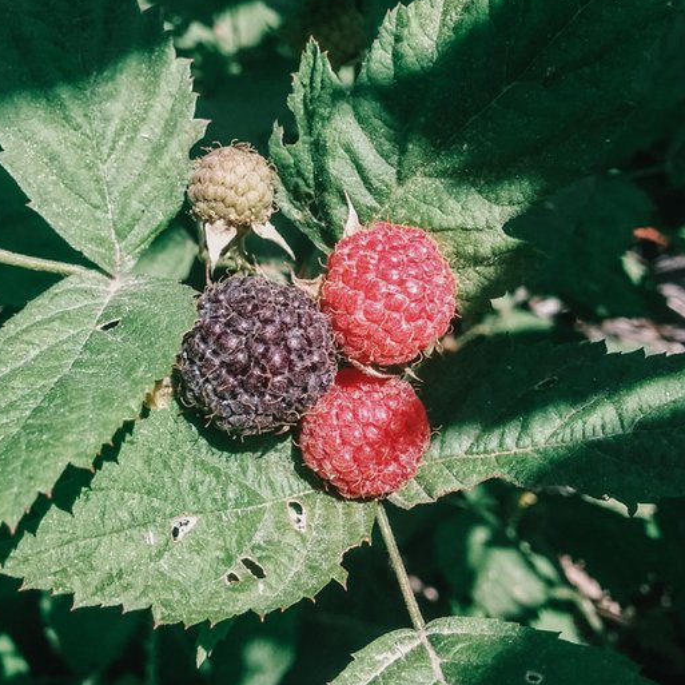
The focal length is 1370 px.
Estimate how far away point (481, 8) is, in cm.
11.9
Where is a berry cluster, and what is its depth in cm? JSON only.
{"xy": [303, 341], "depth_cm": 11.6}
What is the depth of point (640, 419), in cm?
12.3
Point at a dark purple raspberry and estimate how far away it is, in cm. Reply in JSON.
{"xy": [255, 355], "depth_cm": 11.4}
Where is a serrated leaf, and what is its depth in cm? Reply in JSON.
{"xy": [492, 84], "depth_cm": 12.0}
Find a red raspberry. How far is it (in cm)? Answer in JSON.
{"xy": [387, 294], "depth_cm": 11.5}
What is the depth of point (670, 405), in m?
0.123
